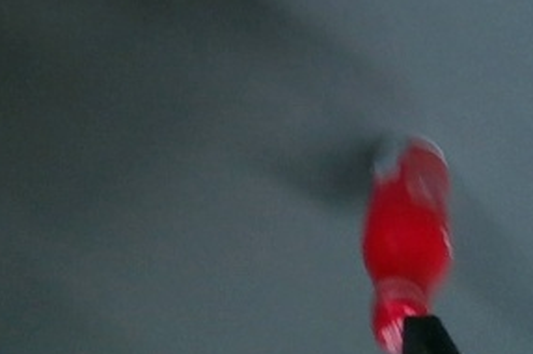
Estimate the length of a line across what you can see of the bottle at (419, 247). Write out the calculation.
Actual span ≈ 5.1 cm
Edge pixels: (362, 247), (451, 247)
Apparent span = 451 - 362 = 89 px
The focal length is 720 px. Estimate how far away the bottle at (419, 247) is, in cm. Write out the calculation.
Depth = focal length × actual span / apparent span = 720 × 5.1 / 89 = 41.3 cm
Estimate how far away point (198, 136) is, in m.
0.563
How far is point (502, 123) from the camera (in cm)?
49.9
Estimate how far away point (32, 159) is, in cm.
61.2
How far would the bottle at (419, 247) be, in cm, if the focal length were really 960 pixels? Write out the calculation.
Depth = focal length × actual span / apparent span = 960 × 5.1 / 89 = 55.0 cm
